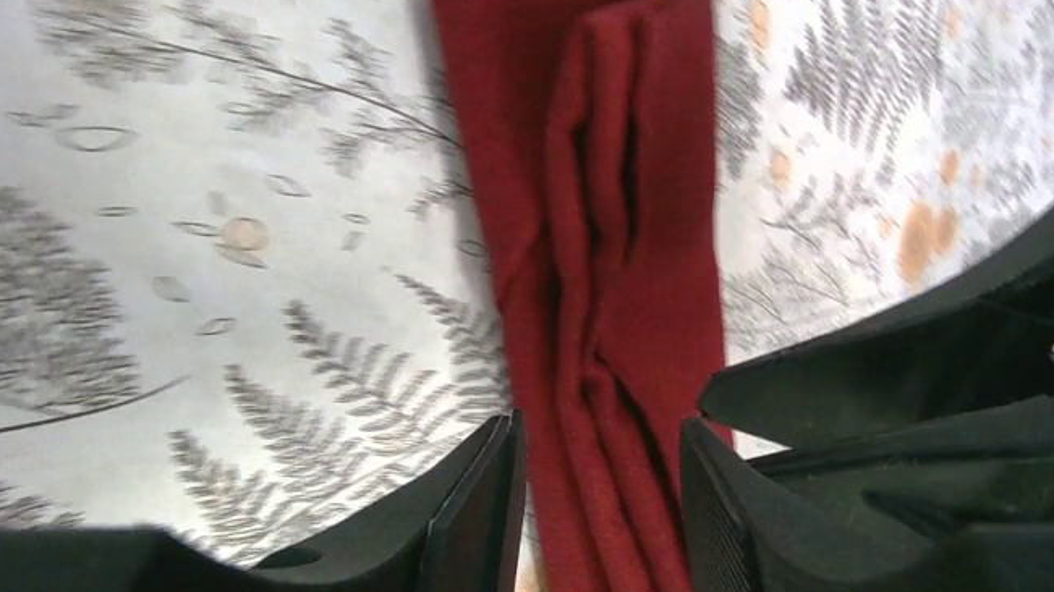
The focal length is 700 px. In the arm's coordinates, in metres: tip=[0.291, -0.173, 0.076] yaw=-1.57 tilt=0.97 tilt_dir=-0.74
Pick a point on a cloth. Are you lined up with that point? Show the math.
Cloth: pixel (572, 28)
Spot straight below the gripper: (434, 366)
Offset right in the image ≈ 0.027 m
Offset up in the image ≈ 0.088 m
Image right, in the arm's axes = (cos(yaw), sin(yaw)) = (cos(-1.57), sin(-1.57)) = (0.001, -1.000)
Image up, in the arm's axes = (-sin(yaw), cos(yaw)) = (1.000, 0.001)
Move = offset right × image right + offset up × image up = 0.027 × (0.001, -1.000) + 0.088 × (1.000, 0.001) = (0.088, -0.027) m
New position = tip + move = (0.291, -0.173) + (0.088, -0.027) = (0.379, -0.200) m
Distance to move = √(0.088² + (-0.027)²) = 0.092 m
Lined up (within 0.02 m)? 0.092 ≥ 0.02, so no
